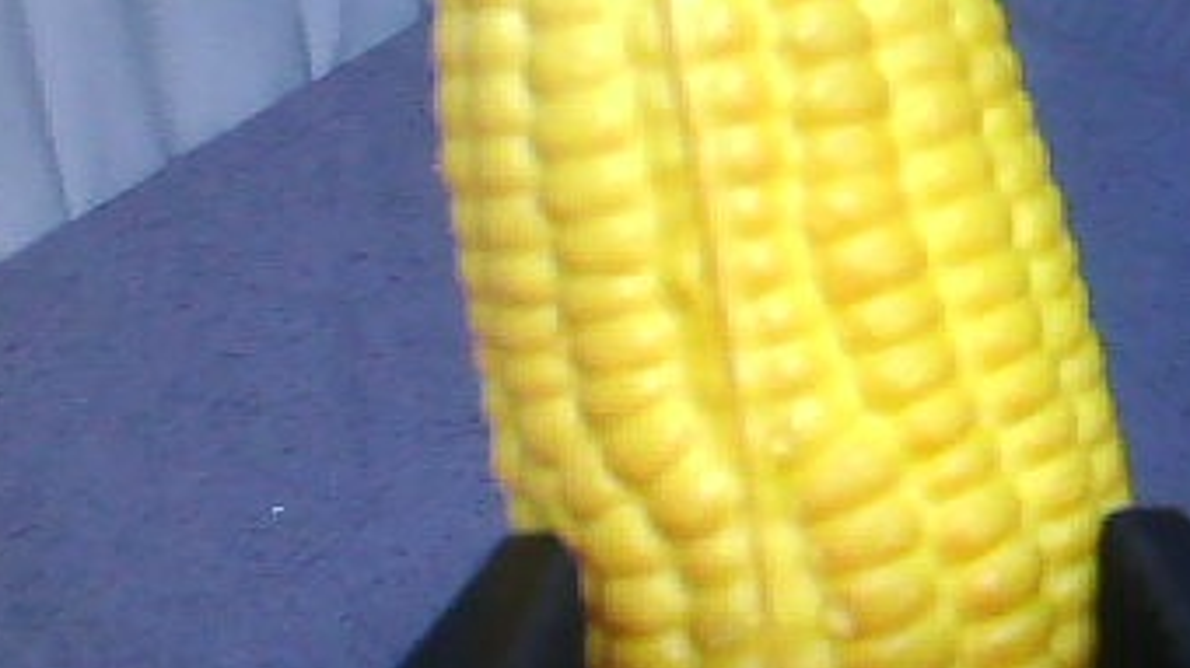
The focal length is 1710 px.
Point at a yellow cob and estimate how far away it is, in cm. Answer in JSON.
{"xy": [789, 347], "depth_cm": 10.8}
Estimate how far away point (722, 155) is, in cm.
10.7
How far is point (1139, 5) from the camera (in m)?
0.897
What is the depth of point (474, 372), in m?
0.671
